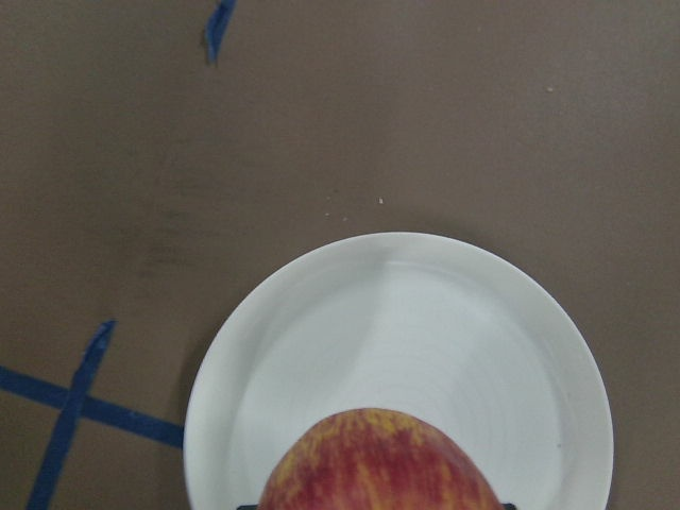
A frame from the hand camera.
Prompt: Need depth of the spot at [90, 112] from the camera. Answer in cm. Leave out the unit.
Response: 23.8

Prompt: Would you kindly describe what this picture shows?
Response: A red and yellow apple is seen at the bottom of the view over a round white plate on a brown surface with strips of blue tape.

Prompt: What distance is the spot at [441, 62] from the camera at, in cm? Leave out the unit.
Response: 25.3

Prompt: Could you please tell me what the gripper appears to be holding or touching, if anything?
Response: A red and yellow apple

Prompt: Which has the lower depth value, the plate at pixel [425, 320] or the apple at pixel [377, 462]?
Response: apple

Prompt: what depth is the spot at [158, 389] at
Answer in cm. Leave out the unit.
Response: 23.0

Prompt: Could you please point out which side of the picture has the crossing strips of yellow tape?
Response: The crossing tape is blue, on the left.

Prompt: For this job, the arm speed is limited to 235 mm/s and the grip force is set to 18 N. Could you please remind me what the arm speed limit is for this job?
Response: The arm speed limit is 235 mm/s.

